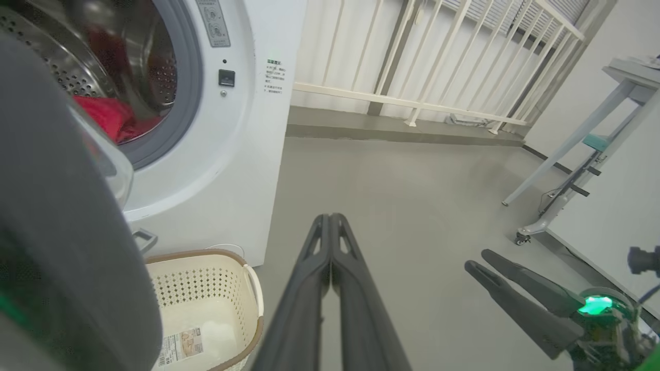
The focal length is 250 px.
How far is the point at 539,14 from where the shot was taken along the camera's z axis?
181.3 centimetres

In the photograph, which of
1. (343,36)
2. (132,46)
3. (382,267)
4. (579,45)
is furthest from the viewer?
(579,45)

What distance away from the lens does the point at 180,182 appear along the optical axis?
1.392 feet

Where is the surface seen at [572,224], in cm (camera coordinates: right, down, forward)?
(115.6, 12.3, 115.9)

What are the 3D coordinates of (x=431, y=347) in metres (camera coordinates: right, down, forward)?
(0.260, 0.383, 0.640)

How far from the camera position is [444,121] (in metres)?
2.142

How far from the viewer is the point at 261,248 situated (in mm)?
610

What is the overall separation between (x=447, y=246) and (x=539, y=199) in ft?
3.662

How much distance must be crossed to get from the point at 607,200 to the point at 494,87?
4.714 ft

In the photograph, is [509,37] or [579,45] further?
[579,45]

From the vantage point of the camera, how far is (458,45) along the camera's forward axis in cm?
168.4

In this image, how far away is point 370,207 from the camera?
1.062 m

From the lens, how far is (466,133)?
2091 millimetres

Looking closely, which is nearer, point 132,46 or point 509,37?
point 132,46

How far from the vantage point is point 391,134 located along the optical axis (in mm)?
1692

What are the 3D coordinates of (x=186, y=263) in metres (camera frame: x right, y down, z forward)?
(-0.292, 0.131, 0.505)

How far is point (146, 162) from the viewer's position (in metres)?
0.388

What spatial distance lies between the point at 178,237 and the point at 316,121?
3.790 feet

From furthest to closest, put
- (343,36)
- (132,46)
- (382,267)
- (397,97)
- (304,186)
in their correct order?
(397,97) → (343,36) → (304,186) → (382,267) → (132,46)

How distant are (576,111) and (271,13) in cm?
323.0

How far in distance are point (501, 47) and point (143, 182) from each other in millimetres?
2453

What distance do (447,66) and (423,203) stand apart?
3.933ft

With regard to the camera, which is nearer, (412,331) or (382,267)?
(412,331)
